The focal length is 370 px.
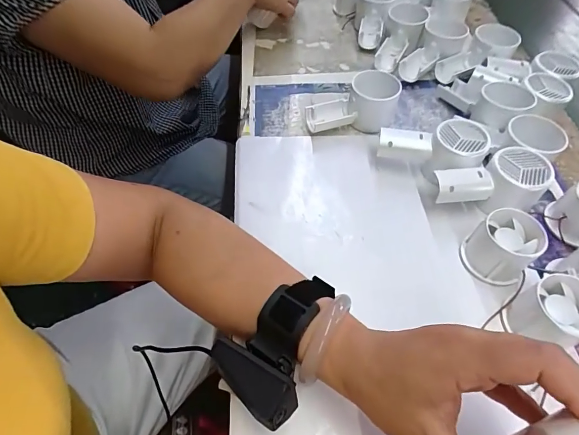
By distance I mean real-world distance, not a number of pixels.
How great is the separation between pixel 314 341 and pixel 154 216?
0.555 feet

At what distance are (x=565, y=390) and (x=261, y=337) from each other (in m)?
0.176

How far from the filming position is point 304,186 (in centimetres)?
41.4

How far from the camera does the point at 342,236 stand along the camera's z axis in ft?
1.275

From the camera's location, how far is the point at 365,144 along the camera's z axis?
1.474ft

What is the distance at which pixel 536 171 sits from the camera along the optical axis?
365mm

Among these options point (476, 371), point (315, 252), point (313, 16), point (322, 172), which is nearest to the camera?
point (476, 371)

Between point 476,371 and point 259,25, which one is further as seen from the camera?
point 259,25

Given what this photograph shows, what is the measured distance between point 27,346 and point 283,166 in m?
0.291

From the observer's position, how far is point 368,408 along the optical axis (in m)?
0.223

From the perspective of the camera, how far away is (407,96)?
50.8 centimetres

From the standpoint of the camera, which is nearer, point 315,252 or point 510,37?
point 315,252

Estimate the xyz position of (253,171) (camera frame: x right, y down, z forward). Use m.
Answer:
(-0.042, -0.053, 0.424)

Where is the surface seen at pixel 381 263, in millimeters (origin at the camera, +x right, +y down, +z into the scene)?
(96, 48, 387)

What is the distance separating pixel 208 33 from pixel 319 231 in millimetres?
271

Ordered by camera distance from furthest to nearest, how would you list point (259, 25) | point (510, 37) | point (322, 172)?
point (259, 25) → point (510, 37) → point (322, 172)

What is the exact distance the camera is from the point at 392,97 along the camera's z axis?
424 millimetres

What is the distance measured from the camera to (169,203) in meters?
0.323

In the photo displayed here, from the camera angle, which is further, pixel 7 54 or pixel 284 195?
pixel 7 54

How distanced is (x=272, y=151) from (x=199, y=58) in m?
0.140

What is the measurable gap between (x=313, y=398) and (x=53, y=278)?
0.213 metres

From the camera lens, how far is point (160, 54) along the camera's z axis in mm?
418

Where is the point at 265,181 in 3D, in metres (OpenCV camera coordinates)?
(-0.028, -0.041, 0.417)
